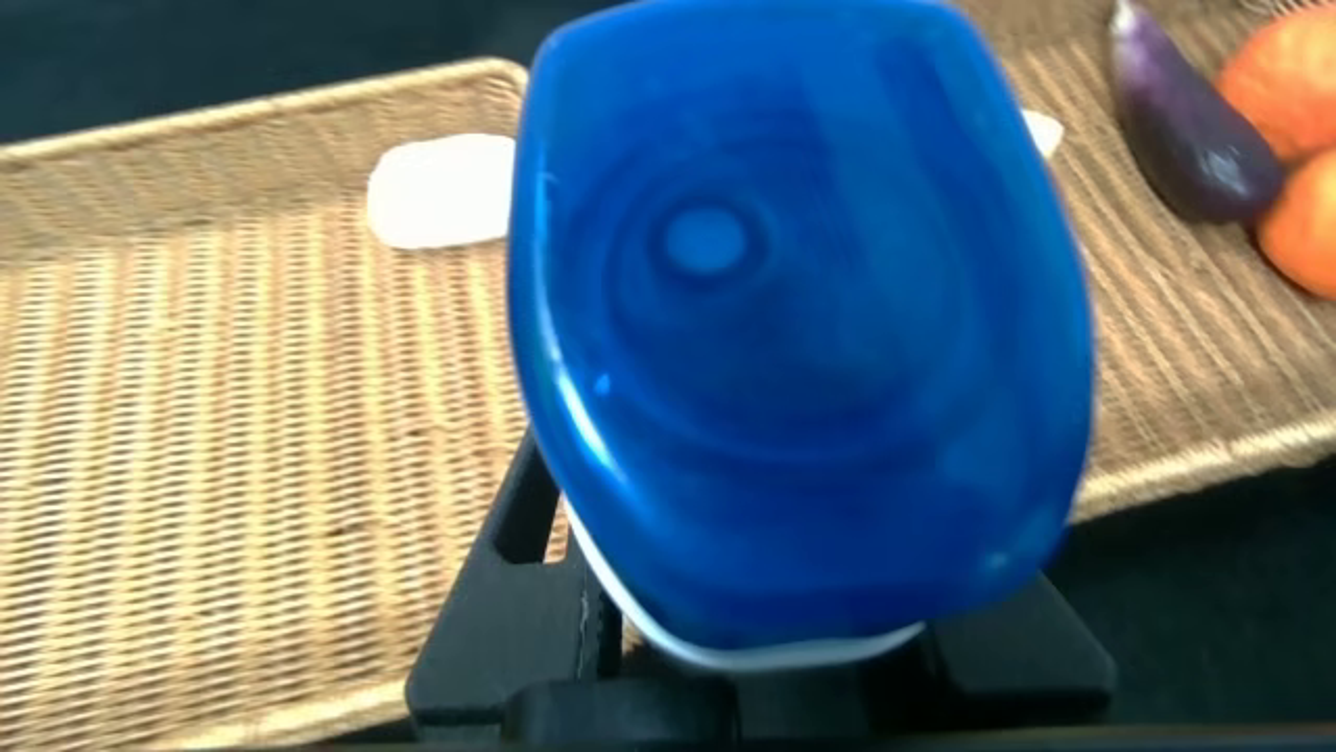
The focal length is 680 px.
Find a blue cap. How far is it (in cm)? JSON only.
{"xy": [804, 314], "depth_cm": 5.7}
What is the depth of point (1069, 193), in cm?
38.8
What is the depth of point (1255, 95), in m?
0.35
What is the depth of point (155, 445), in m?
0.34
